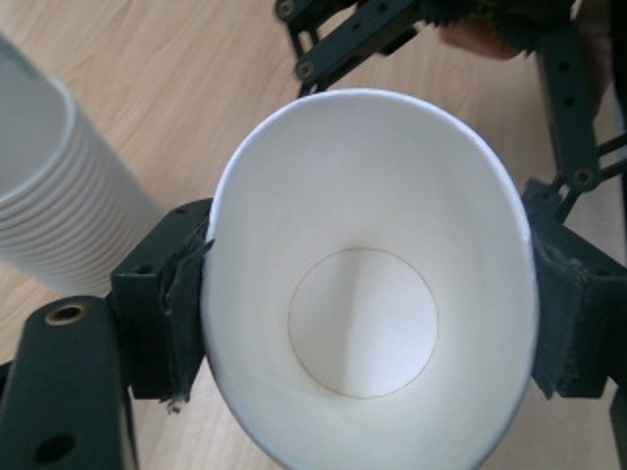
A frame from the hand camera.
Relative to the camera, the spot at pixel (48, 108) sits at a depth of 16.0 centimetres.
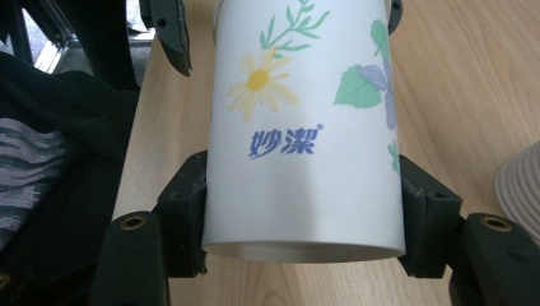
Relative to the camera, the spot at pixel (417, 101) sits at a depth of 23.1 centimetres.
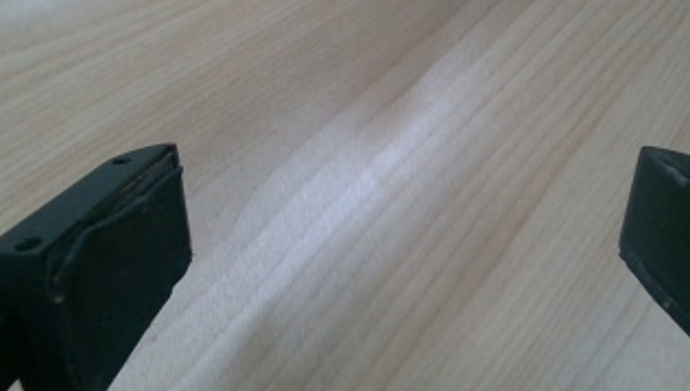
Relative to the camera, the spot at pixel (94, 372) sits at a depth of 7.0 centimetres.
